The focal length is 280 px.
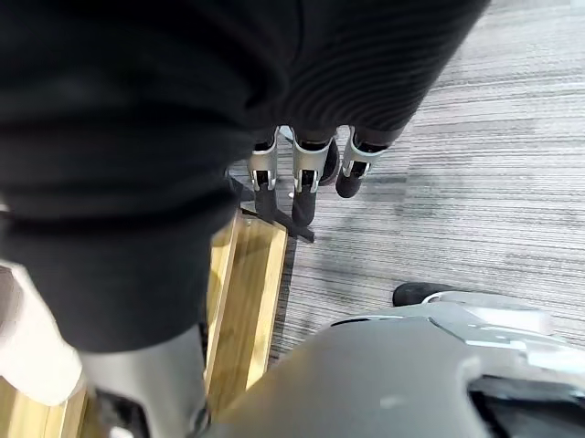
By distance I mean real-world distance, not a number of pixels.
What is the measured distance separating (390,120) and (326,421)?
0.08m

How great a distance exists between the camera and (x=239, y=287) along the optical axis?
523mm

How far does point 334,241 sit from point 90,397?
44.9 centimetres

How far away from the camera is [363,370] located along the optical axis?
0.09 m

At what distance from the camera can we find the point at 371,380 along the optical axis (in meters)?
0.08

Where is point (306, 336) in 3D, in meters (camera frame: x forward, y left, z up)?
(0.560, -0.044, -0.215)

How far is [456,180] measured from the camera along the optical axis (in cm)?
49.7

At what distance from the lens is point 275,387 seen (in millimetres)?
96

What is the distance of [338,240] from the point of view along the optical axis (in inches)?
22.32

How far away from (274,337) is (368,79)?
1.935 ft

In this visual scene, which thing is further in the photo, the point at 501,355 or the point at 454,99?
the point at 454,99

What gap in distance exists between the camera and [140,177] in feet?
0.14

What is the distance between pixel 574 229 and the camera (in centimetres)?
41.6

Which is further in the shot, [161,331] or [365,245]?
[365,245]

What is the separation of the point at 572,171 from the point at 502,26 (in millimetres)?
306

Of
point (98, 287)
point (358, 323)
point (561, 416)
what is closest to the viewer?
point (98, 287)

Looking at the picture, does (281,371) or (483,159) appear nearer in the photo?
(281,371)

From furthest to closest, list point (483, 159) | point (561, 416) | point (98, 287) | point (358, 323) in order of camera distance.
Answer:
point (483, 159) > point (358, 323) > point (561, 416) > point (98, 287)

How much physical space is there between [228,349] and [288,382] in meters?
0.46

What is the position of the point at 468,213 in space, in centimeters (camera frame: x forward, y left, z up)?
(48.1, -32.1, 3.2)

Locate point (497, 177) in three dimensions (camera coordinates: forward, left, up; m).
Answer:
(0.471, -0.366, 0.093)

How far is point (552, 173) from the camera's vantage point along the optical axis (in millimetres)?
439

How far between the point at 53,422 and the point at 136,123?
29.1 cm
